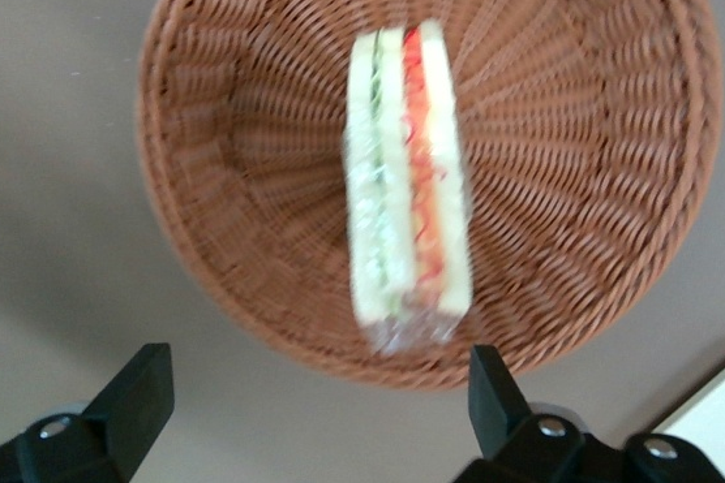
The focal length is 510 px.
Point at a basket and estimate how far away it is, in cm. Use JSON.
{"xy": [204, 198], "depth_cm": 29.5}
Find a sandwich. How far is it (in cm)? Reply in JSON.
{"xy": [410, 224], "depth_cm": 21.5}
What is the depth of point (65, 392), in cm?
38.9
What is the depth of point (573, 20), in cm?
27.3
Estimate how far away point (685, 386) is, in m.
0.349
